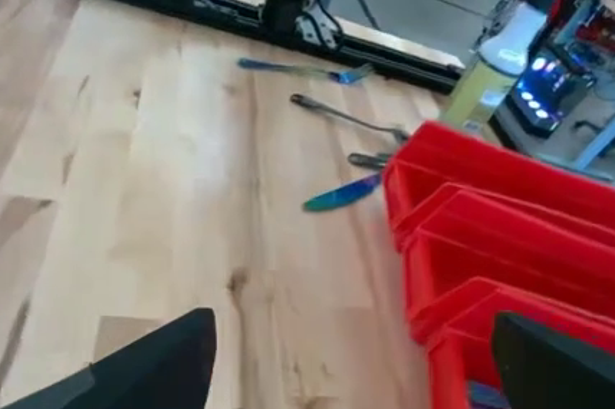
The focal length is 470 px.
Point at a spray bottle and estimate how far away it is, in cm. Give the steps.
Location: (490, 78)
Edge pixels: (479, 46), (522, 71)
Size in pixels = sqrt((522 - 479)^2 + (71 - 46)^2) = 50 px
Physical size ≈ 6.7 cm
Depth = focal length * physical size / size in pixels = 470 * 6.7 / 50 = 63.0 cm
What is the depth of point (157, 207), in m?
0.398
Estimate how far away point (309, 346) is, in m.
0.360
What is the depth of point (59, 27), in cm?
51.7
